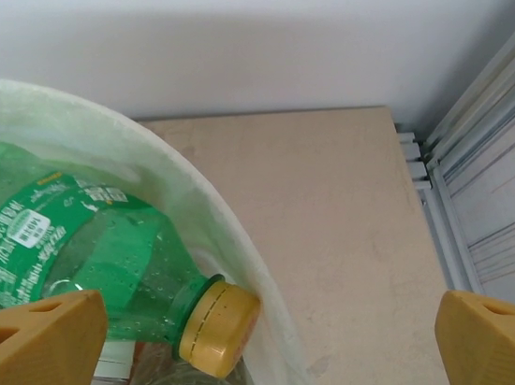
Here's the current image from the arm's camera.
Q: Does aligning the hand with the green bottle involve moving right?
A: no
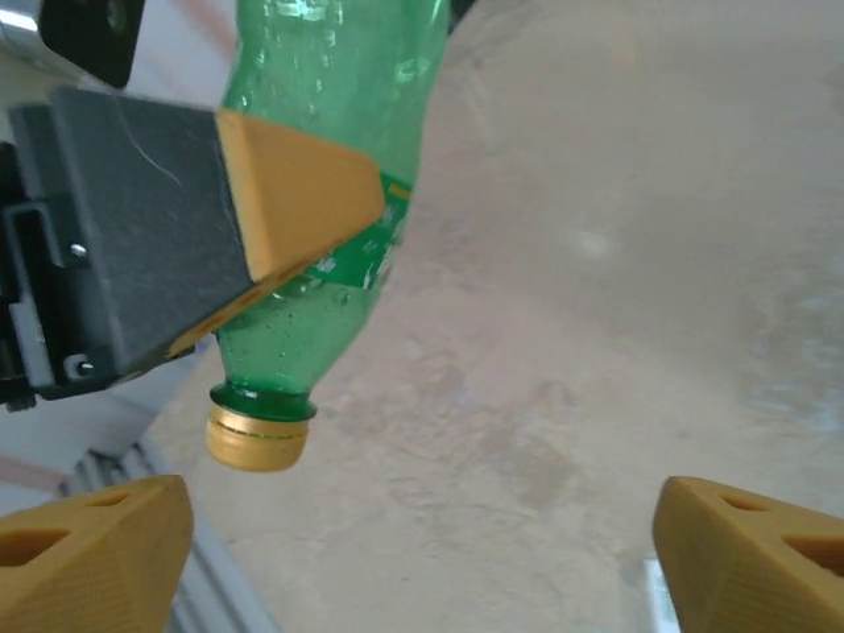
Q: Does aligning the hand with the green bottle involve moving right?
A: no
